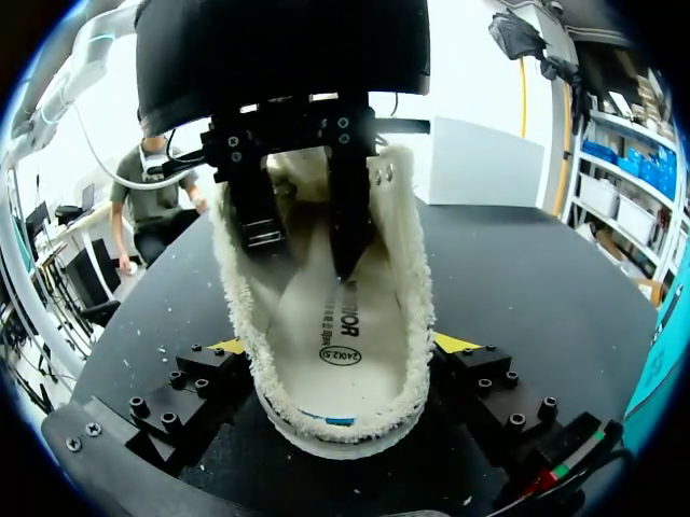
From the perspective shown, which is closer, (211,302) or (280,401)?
(280,401)

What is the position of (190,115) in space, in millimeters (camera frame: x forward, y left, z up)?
(59, 60, 53)

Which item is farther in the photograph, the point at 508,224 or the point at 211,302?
the point at 508,224

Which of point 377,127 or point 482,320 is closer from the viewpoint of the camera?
point 377,127

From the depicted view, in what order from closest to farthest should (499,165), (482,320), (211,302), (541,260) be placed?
(482,320), (211,302), (541,260), (499,165)

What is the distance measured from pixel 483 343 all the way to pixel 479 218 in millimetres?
232

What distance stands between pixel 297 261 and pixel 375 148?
83mm

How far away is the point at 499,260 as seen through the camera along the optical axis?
0.636ft

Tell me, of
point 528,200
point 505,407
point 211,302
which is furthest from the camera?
point 528,200

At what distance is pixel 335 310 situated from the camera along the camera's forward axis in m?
0.12

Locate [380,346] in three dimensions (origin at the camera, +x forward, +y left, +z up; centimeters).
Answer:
(9.6, -1.5, -4.1)

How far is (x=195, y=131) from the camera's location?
1.14 metres

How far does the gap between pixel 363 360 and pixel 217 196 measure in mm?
105

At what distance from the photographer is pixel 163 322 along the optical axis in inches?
5.08

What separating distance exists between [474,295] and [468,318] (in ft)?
0.09

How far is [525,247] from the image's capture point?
21.6cm

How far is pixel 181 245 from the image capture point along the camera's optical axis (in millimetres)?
242

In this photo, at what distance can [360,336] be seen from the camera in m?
0.10

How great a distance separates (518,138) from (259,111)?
426 millimetres

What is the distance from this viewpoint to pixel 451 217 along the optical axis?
11.42 inches

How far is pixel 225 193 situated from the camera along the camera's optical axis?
10.3 cm

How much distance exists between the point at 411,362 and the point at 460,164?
0.33 meters

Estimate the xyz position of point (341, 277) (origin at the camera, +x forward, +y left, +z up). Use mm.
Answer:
(136, 3, -13)
